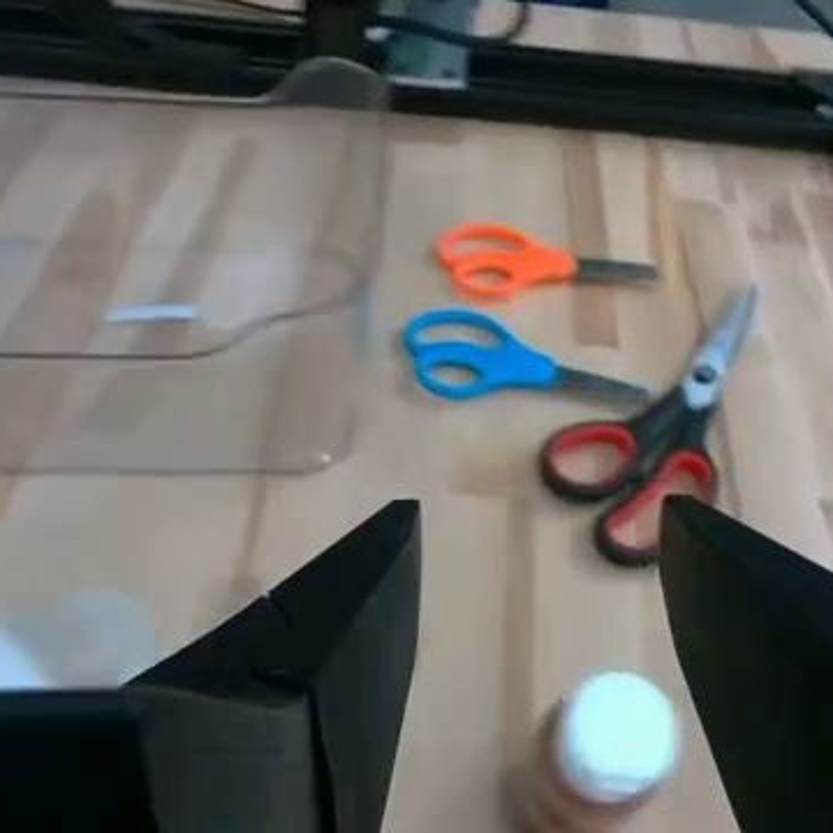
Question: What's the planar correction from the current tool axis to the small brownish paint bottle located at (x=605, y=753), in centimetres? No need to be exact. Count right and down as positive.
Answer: 2, 8

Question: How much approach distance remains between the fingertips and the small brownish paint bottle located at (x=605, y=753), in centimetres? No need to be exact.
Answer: 4

